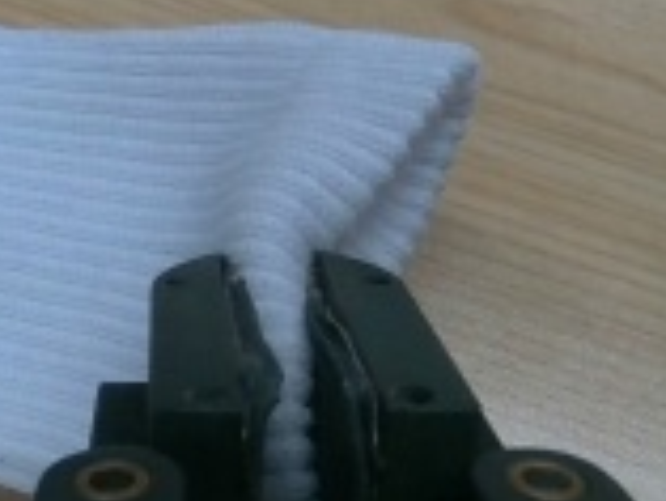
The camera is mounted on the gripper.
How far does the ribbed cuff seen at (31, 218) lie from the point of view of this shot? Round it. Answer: 13 cm from the camera.
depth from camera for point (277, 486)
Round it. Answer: That's 9 cm.
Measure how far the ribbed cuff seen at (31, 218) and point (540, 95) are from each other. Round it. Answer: roughly 8 cm
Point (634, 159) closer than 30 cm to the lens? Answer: yep
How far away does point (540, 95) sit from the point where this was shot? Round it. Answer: 15 cm from the camera.
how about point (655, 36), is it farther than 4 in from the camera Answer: yep
